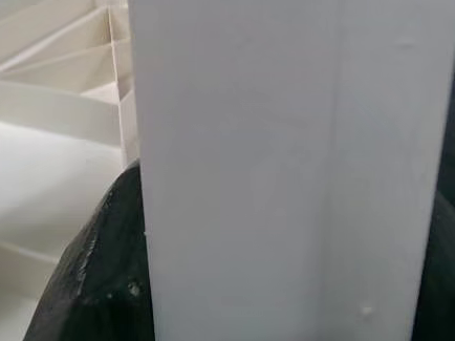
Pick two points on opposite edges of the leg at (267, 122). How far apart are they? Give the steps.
Physical span ≈ 4.0 cm
Endpoints: (139, 122), (445, 122)
Span in pixels = 445 − 139 = 306 px
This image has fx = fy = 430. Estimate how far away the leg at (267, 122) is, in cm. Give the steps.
Depth = focal length × physical span / span in pixels = 430 × 4.0 / 306 = 5.6 cm
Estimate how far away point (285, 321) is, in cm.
5.7
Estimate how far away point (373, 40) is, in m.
0.052
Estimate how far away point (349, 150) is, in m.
0.054
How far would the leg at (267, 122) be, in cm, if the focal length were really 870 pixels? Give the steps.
Depth = focal length × physical span / span in pixels = 870 × 4.0 / 306 = 11.4 cm
